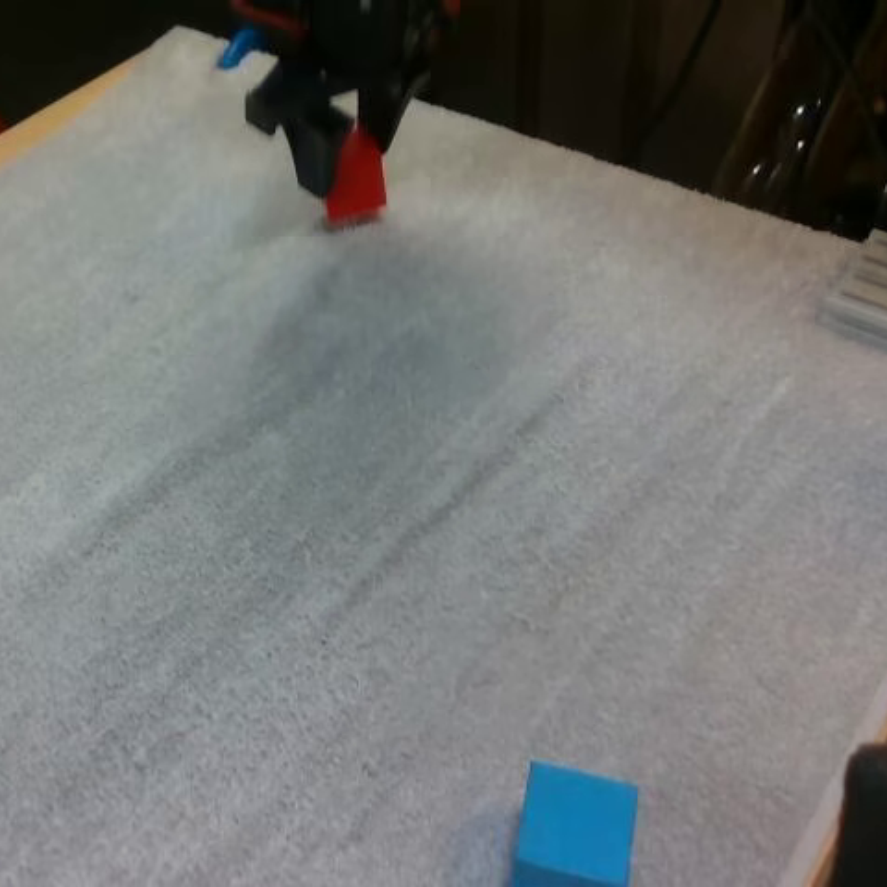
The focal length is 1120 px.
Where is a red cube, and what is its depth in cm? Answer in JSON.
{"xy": [353, 180], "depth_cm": 62.6}
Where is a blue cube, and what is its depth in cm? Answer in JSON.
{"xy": [575, 825], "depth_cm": 38.3}
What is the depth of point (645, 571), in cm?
46.9
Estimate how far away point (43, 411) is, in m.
0.575
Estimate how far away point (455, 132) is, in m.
0.703
